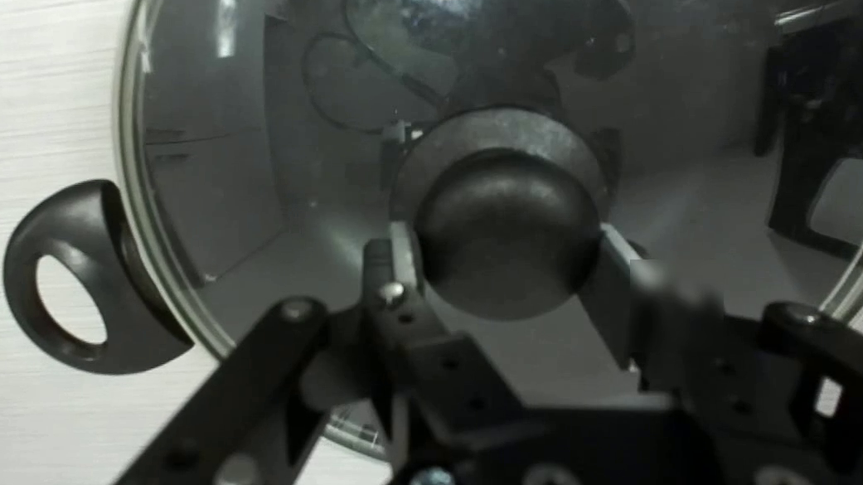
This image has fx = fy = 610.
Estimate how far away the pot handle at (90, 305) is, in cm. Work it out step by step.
Real size ≈ 8.2 cm
Edges: (41, 202), (124, 374)
Size in the image = √((124 - 41)² + (374 - 202)²) = 191 px
Distance = focal length × real size / size in the image = 610 × 8.2 / 191 = 26.2 cm
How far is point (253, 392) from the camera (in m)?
0.096
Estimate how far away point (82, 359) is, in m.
0.259
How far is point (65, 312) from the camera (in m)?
0.386
